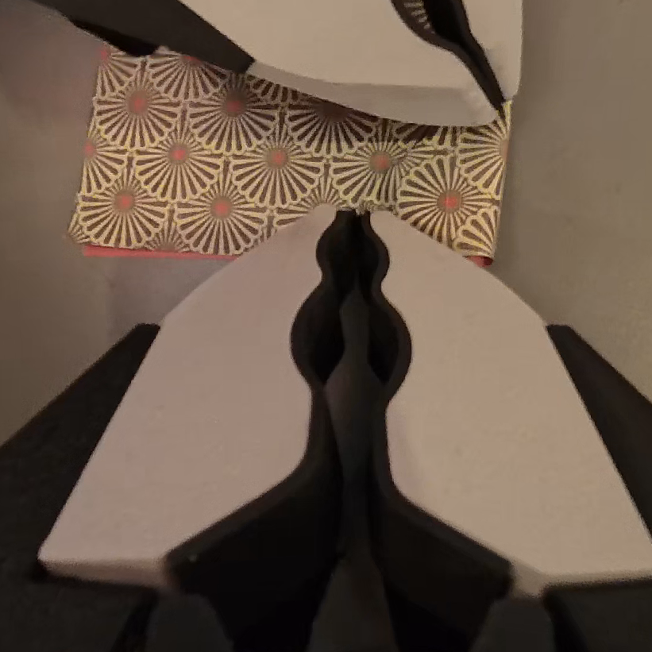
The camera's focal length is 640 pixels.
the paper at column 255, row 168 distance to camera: 6.0 inches
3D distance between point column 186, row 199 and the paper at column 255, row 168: 0.8 inches
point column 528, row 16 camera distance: 5.4 inches
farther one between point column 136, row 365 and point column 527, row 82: point column 527, row 82
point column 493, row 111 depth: 5.1 inches
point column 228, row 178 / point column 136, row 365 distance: 3.1 inches
